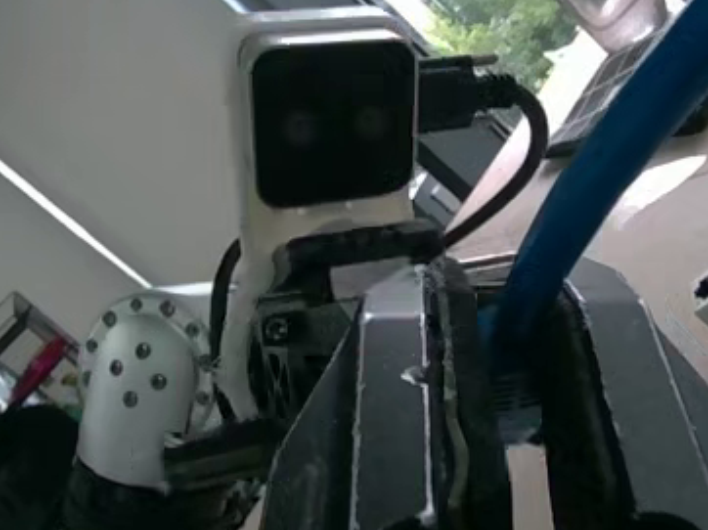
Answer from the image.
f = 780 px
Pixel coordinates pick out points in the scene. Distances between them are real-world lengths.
Give an estimate of the distance between pixel [646, 405] and pixel [294, 319]. Answer: I get 13.8 centimetres.
Pixel [538, 368] — depth? Answer: 8.2 centimetres.
Report the depth value at pixel [388, 286]. Answer: 8.5 centimetres.
Of the two, pixel [646, 405] and pixel [288, 159], which is closest to the camera? Answer: That would be pixel [646, 405].
Is pixel [677, 437] nearer to the camera than pixel [294, 319], or the other way round? Answer: I'd say pixel [677, 437].
Tell me the distance from the camera to pixel [523, 337]. Answer: I'd say 8.2 centimetres.
Can you measure pixel [523, 337] to pixel [388, 286]? Answer: Close to 1.6 centimetres.
